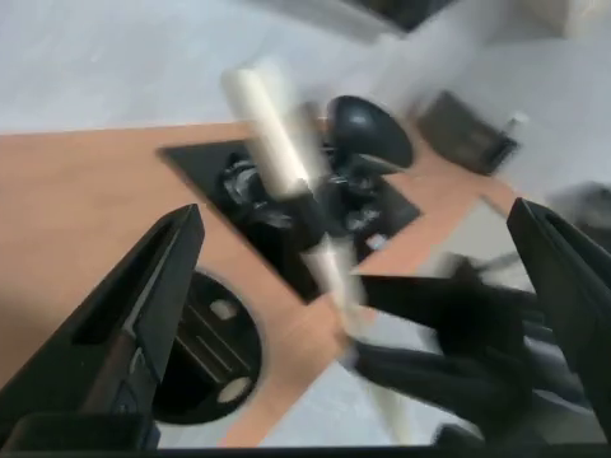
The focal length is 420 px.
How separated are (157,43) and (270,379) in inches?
20.33

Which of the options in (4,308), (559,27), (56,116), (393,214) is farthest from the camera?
(559,27)

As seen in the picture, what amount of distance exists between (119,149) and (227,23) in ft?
0.909

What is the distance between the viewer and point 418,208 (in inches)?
41.97

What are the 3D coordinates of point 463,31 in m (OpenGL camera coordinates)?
(0.518, 0.651, -1.332)

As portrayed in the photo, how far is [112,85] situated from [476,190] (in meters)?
1.166

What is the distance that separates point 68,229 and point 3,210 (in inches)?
2.60

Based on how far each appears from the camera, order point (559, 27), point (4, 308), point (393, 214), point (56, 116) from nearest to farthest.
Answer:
point (4, 308)
point (56, 116)
point (393, 214)
point (559, 27)

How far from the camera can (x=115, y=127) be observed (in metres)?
0.696

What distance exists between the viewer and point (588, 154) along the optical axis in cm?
139.2

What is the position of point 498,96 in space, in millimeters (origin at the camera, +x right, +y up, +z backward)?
(718, 498, -1511)

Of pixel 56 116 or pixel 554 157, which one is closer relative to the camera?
pixel 56 116

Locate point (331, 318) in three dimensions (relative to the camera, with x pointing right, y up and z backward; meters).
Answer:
(0.039, -0.137, -0.635)

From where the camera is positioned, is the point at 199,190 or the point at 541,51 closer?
the point at 199,190

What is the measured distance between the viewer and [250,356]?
0.975 ft

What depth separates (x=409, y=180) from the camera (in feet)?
3.790

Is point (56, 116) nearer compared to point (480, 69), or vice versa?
point (56, 116)

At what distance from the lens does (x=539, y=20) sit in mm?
1388

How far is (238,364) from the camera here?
0.947ft

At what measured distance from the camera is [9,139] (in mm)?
557

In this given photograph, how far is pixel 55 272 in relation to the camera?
457 mm

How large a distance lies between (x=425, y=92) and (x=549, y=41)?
0.442 metres

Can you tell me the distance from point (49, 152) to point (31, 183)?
2.87 inches
